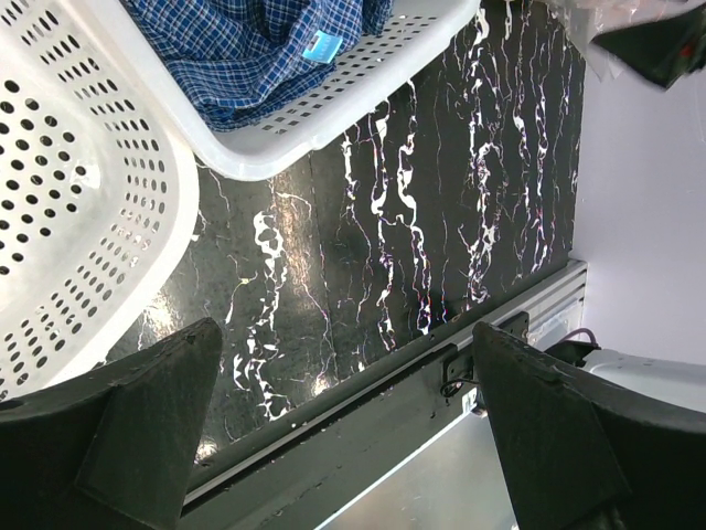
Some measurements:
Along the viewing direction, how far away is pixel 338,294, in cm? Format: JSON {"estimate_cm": 43.9}
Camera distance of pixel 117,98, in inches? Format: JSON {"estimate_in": 9.0}
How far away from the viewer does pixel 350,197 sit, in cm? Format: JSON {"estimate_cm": 42.1}
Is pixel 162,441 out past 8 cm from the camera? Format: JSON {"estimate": true}
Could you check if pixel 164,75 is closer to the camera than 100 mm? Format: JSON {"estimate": false}
